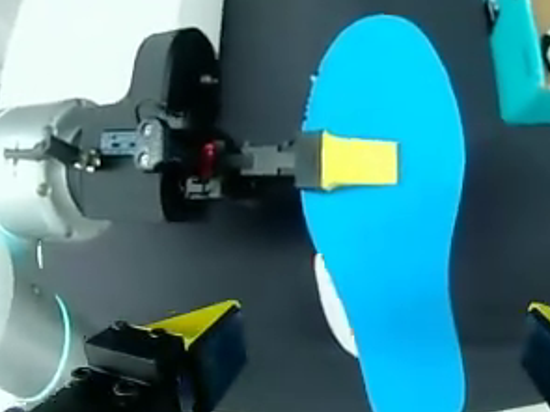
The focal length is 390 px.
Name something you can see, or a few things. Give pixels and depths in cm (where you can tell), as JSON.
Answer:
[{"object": "insole", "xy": [390, 235], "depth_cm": 19.9}, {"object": "shoe", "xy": [327, 295]}]

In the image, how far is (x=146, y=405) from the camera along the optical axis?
0.07 meters

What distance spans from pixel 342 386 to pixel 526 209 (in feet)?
1.15

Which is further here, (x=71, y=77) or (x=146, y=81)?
(x=71, y=77)

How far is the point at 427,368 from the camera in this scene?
19.4 centimetres

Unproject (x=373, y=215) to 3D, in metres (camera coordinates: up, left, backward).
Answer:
(-0.005, -0.051, -0.201)

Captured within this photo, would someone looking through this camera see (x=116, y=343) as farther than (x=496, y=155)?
No

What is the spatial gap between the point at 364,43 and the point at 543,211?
1.298 ft

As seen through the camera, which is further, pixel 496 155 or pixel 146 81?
pixel 496 155

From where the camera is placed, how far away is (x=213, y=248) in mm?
565

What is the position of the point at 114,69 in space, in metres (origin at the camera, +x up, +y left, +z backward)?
(0.165, 0.218, -0.464)

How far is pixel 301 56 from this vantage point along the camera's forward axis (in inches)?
21.29

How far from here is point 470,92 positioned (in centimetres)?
46.9

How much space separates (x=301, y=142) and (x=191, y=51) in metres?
0.09

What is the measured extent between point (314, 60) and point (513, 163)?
314 mm

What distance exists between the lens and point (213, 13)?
549 millimetres

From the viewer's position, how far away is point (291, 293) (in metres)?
0.53

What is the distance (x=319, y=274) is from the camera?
494mm
